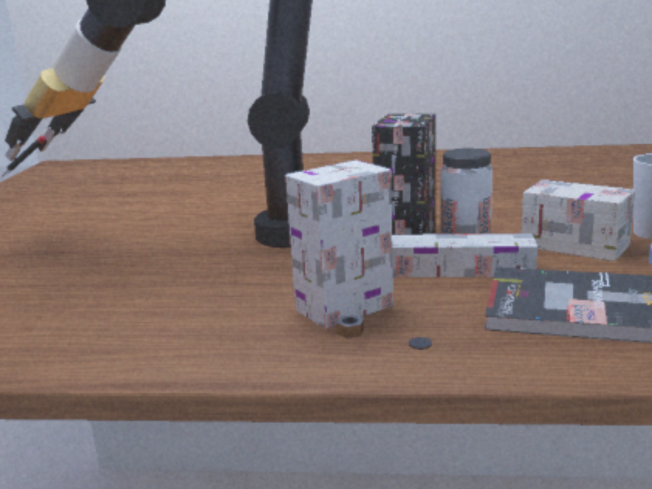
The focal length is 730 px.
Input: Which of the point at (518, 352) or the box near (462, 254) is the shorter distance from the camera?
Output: The point at (518, 352), it seems.
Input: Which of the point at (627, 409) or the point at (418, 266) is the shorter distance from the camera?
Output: The point at (627, 409), it seems.
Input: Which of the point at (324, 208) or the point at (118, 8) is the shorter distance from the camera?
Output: The point at (324, 208), it seems.
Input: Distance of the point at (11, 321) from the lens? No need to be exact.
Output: Close to 33 inches.
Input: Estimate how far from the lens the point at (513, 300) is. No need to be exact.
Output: Around 31 inches.
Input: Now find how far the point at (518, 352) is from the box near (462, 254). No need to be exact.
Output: Approximately 8 inches.
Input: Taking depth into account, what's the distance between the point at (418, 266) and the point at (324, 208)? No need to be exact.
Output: My estimate is 8 inches.
